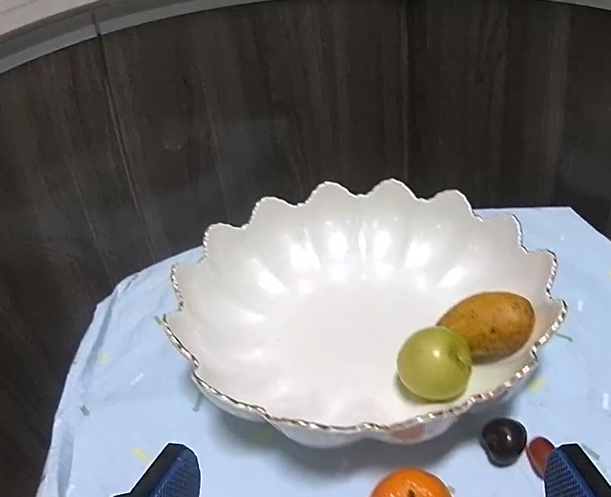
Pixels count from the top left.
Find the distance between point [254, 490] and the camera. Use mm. 237 millimeters
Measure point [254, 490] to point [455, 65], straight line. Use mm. 579 millimeters
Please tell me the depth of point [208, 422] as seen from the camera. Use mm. 285 millimeters
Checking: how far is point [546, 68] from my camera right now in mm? 462 millimeters
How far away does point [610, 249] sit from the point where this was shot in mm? 389 millimeters
